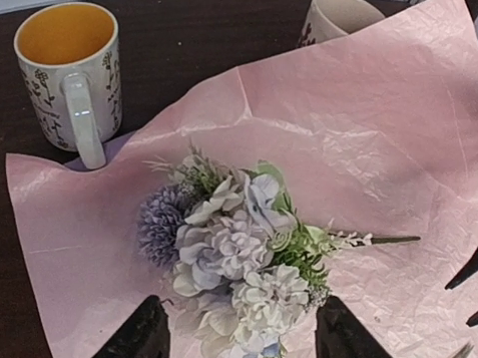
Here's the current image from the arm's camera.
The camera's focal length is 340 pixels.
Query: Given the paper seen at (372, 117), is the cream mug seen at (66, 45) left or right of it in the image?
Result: left
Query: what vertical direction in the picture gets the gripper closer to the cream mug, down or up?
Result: up
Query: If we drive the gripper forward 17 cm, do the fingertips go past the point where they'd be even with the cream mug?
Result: no
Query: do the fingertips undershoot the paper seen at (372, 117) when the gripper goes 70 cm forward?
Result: no
